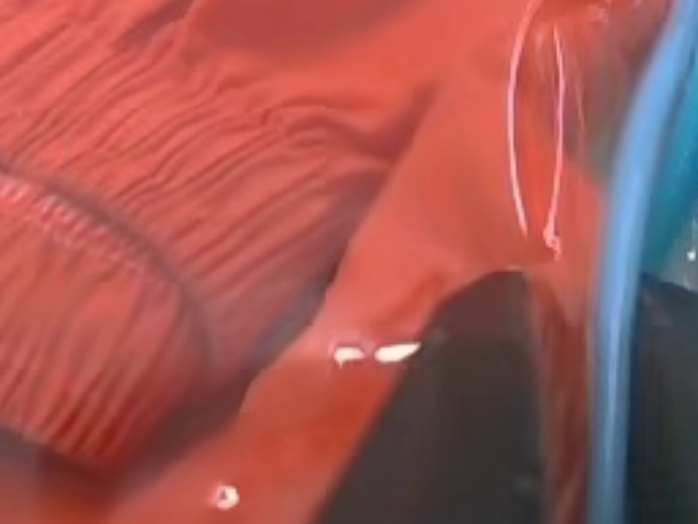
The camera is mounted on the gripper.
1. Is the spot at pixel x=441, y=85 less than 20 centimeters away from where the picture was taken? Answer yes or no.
yes
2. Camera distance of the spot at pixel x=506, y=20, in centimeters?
about 12.0 centimeters
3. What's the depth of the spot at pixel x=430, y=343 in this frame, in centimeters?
about 7.6 centimeters
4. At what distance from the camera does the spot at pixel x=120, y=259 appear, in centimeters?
about 12.5 centimeters
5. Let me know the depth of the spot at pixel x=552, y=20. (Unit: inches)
about 4.5 inches
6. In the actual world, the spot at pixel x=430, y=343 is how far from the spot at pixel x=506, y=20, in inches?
about 2.2 inches
